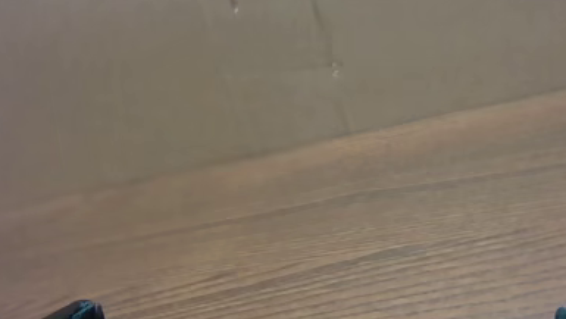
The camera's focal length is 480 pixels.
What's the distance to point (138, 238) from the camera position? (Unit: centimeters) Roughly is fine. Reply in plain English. Maybe 58 centimetres.
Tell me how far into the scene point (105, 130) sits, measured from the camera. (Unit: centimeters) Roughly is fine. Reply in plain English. Depth: 73 centimetres.
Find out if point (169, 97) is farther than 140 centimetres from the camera nope
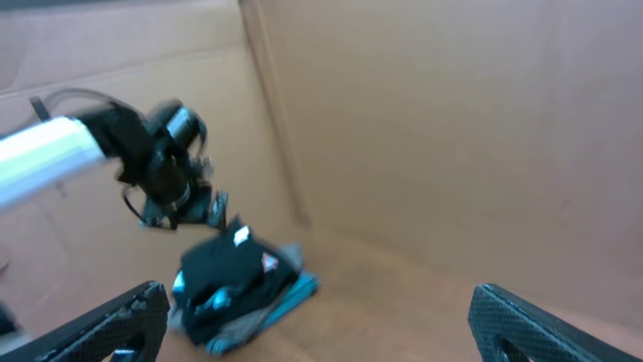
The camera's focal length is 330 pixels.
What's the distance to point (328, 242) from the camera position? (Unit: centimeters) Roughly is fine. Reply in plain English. Maybe 106 centimetres.
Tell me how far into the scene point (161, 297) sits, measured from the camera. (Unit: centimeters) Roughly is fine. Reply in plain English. Depth: 9 centimetres.
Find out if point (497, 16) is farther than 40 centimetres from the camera yep
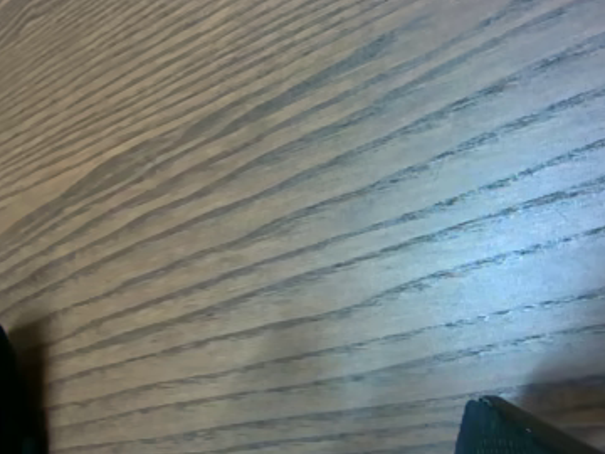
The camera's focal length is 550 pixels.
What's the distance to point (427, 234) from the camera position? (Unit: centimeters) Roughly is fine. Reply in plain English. Maybe 15 centimetres.
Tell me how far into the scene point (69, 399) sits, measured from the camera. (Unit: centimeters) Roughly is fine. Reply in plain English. Depth: 20 centimetres.
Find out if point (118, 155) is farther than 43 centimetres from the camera nope
